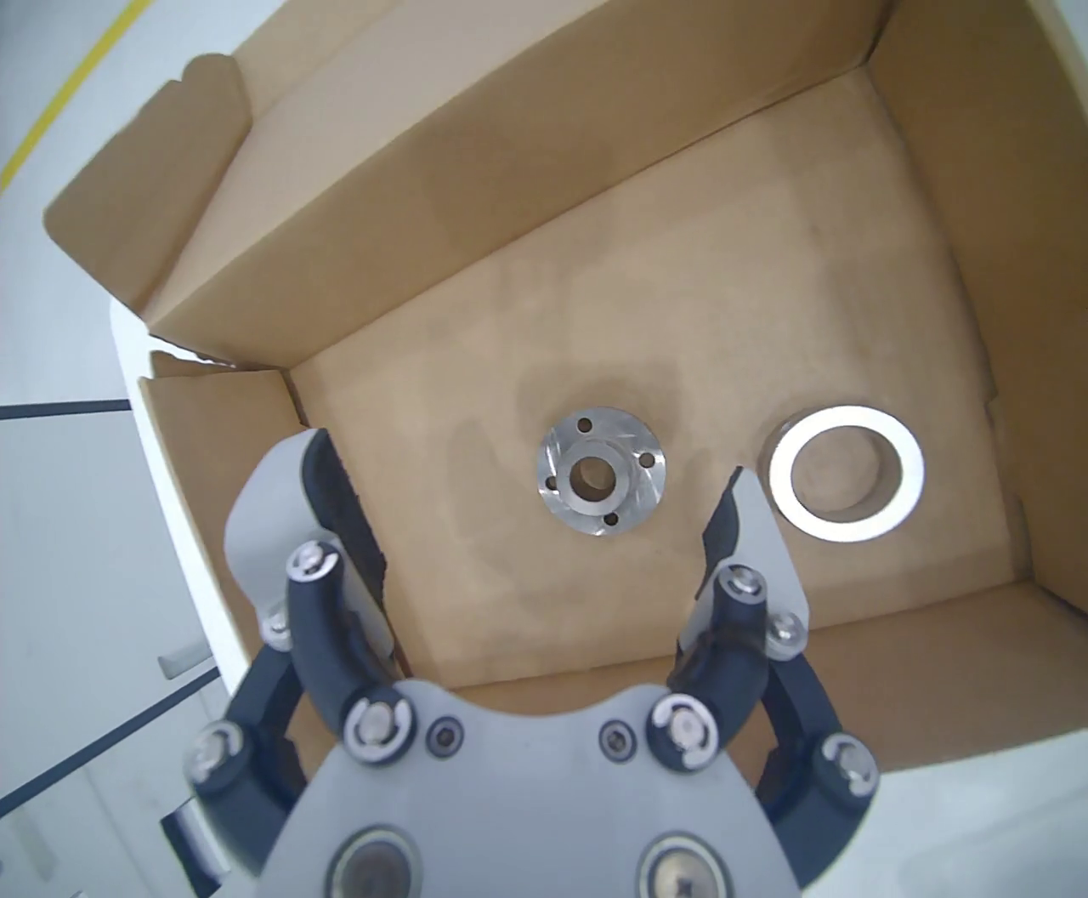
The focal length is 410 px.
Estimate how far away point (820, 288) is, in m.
0.145
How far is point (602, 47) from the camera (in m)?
0.111
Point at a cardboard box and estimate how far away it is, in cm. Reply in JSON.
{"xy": [459, 225], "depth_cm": 16.3}
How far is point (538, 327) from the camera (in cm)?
18.1
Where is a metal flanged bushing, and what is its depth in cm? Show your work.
Location: (598, 463)
Edge pixels: (601, 406), (601, 535)
Apparent size = 535 − 406 = 129 px
Physical size ≈ 5.6 cm
Distance from the camera = focal length × physical size ÷ apparent size = 410 × 5.6 ÷ 129 = 17.8 cm
